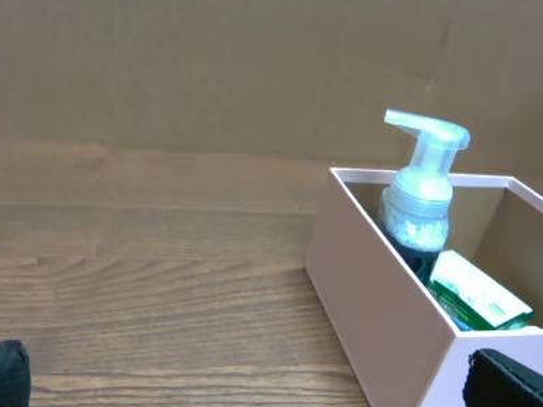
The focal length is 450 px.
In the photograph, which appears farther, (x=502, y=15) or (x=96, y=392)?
(x=502, y=15)

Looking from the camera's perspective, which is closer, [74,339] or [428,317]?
[428,317]

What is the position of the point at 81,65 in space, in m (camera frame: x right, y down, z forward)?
(-0.229, -0.167, 0.526)

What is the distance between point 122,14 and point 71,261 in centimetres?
30.2

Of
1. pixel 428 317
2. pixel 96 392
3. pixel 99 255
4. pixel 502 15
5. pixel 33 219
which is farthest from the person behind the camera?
pixel 502 15

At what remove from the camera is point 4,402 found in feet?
0.272

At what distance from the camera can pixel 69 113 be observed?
0.551 m

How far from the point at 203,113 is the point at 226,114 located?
0.102 ft

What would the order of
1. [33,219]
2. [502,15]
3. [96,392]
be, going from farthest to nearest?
[502,15]
[33,219]
[96,392]

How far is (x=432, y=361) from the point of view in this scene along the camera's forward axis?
0.232 meters

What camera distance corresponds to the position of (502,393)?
8.4 cm

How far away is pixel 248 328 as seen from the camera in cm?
33.7

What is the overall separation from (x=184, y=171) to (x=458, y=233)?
1.037ft

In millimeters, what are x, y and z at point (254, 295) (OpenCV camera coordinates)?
(-15, 77, 371)

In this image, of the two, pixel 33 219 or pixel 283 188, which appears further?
pixel 283 188

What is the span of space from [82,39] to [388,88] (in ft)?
1.312

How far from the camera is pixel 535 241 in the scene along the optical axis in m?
0.393

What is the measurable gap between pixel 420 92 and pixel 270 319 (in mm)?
433

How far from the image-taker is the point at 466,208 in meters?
0.427

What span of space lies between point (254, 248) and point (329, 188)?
107mm

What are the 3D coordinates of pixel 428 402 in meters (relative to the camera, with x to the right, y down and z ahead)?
(0.084, 0.107, 0.241)

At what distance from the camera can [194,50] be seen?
544mm

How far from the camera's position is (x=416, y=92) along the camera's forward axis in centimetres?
63.4
